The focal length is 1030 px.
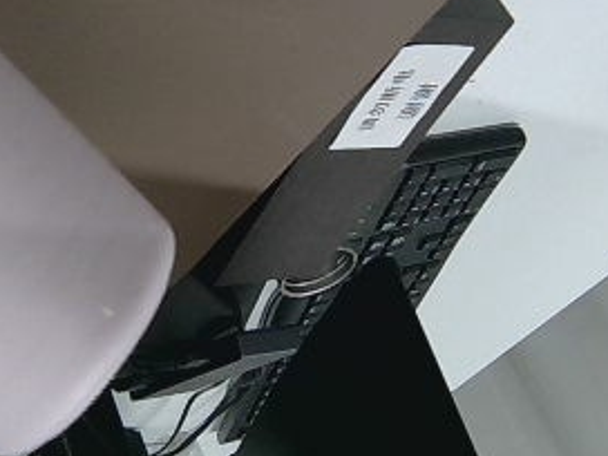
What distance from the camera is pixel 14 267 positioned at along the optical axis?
0.176m

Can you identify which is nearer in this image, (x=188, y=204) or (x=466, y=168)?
(x=188, y=204)

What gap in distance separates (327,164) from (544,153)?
1.053 feet

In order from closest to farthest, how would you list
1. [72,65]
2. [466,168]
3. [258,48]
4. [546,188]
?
[72,65] → [258,48] → [466,168] → [546,188]

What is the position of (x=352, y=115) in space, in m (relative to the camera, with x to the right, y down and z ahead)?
(0.025, -0.058, 0.532)

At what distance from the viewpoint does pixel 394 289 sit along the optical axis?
54.8cm

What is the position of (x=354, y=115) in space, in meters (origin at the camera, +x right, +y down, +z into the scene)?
(0.026, -0.058, 0.533)

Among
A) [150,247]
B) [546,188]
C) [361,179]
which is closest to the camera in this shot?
[150,247]

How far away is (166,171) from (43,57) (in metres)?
0.096

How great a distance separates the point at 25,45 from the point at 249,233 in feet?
0.806

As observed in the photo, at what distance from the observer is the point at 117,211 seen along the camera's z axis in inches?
7.67

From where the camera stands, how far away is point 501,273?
38.00 inches

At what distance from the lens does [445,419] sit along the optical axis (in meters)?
0.502

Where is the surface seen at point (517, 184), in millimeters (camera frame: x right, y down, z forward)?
(170, -35, 835)

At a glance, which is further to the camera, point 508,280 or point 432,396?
point 508,280

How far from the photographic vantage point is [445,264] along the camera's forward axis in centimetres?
87.5

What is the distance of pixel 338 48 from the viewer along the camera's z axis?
0.433 m

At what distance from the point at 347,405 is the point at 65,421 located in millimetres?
386

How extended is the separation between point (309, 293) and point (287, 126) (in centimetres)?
23.9

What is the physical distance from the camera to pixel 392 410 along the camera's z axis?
0.535 m

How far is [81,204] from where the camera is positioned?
0.619 ft

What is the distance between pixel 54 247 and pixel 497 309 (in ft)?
2.864

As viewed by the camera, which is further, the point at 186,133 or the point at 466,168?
the point at 466,168
